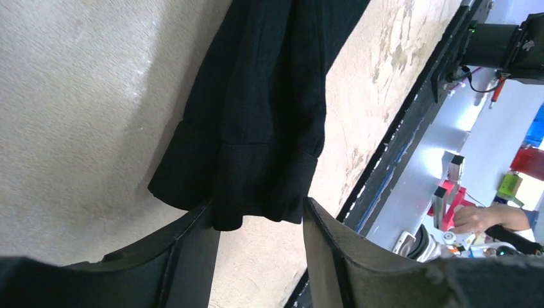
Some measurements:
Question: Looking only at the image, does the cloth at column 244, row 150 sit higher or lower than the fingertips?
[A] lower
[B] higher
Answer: [B]

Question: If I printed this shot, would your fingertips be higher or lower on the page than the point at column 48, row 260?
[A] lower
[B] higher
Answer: [B]

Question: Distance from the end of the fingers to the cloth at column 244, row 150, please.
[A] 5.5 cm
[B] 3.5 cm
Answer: [B]

